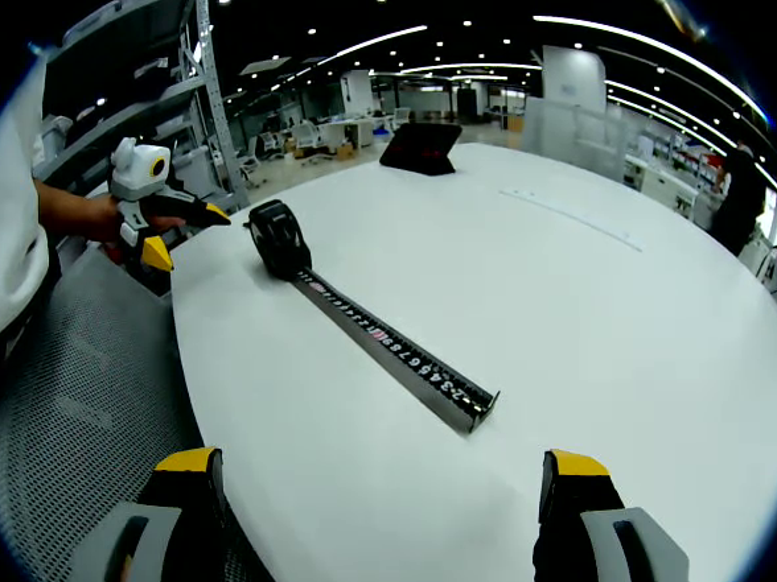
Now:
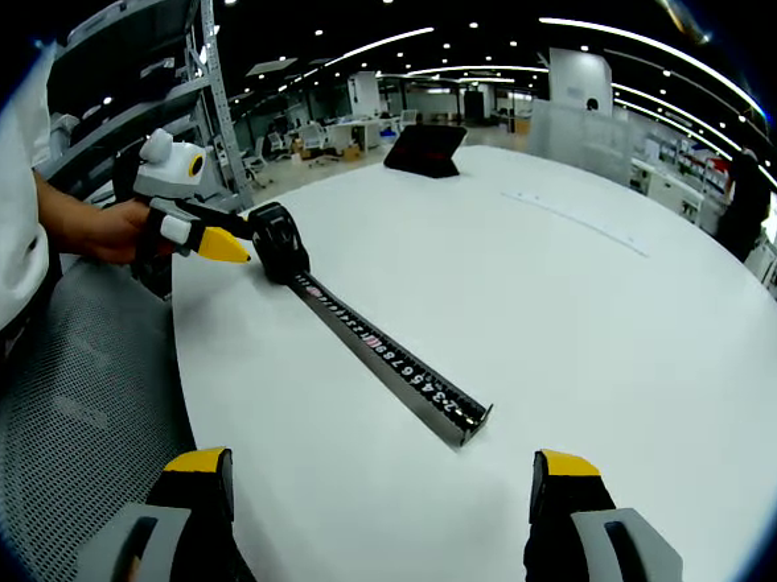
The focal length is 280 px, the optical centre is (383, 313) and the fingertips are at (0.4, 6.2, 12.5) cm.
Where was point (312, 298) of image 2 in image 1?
[315, 294]
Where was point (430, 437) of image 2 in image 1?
[437, 425]
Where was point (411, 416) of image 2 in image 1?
[419, 405]
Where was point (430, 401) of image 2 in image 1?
[438, 390]
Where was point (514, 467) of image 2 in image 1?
[521, 454]
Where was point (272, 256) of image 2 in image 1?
[273, 253]
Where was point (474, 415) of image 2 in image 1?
[481, 402]
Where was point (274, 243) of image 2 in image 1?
[275, 240]
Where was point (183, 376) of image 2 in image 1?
[186, 374]
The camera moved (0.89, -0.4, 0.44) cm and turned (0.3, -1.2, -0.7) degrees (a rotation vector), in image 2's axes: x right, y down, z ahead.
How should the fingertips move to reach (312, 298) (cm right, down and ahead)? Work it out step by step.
In image 1: (315, 294)
Lens distortion: small
Without the rotation = (315, 294) rotated by (-0.3, 1.2, 0.7) degrees = (321, 295)
Disparity in x = 321 - 312 = 9 px, too small to triangulate
Depth by eye ≈ 27.2 cm
Right of the camera = (x - centre x) * depth / focal length = (312 - 383) * 27.2 / 280 = -6.9 cm
Down from the camera = (y - centre y) * depth / focal length = (298 - 313) * 27.2 / 280 = -1.5 cm
Offset = (right, down, depth) - fingertips = (-6.9, -1.5, 27.2) - (0.4, 6.2, 12.5) = (-7.3, -7.7, 14.7) cm
Between the fingers? no
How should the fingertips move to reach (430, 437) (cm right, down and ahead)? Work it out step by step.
In image 1: (437, 425)
Lens distortion: too large to triangulate
Depth by eye ≈ 15.9 cm
Right of the camera ≈ 2.9 cm
Down from the camera ≈ 7.7 cm
Offset = (right, down, depth) - fingertips = (2.9, 7.7, 15.9) - (0.4, 6.2, 12.5) = (2.5, 1.5, 3.4) cm
Between the fingers? no
